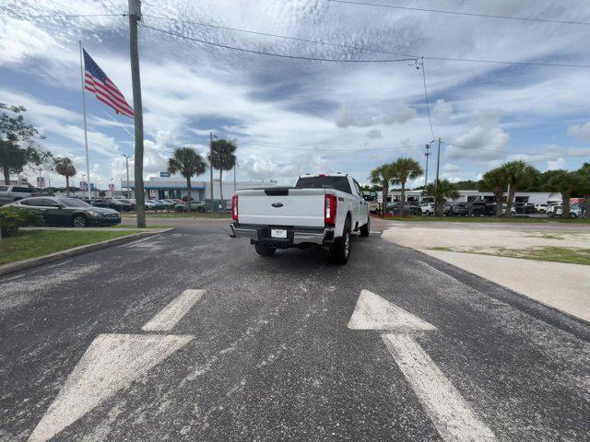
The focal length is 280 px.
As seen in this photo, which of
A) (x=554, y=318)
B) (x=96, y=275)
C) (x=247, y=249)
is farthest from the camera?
(x=247, y=249)

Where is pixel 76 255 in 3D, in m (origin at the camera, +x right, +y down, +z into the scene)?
(-5.39, 0.85, 6.86)

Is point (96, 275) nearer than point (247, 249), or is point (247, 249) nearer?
point (96, 275)

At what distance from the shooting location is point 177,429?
1.73 m

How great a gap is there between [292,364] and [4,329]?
3.26 meters

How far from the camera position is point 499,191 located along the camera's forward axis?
2875 centimetres

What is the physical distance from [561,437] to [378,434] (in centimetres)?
110

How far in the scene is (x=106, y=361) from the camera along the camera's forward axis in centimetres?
246

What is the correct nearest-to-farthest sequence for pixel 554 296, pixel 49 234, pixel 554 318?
pixel 554 318 → pixel 554 296 → pixel 49 234

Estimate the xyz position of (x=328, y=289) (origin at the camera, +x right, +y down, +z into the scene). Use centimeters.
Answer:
(54, 110, 446)

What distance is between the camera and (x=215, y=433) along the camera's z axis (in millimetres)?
1702

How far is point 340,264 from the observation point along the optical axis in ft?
19.8

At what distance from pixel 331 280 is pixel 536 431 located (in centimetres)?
334

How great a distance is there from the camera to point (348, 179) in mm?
7656

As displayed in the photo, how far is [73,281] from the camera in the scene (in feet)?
15.8

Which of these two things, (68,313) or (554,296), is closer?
(68,313)

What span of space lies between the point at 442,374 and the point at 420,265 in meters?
4.34

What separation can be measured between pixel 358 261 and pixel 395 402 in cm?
465

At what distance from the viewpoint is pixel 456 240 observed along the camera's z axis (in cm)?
1057

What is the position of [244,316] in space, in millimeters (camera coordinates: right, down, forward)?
(-616, 1170, 3418)

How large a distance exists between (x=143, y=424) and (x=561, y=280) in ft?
21.9

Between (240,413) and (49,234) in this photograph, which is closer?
(240,413)

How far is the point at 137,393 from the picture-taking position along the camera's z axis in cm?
206
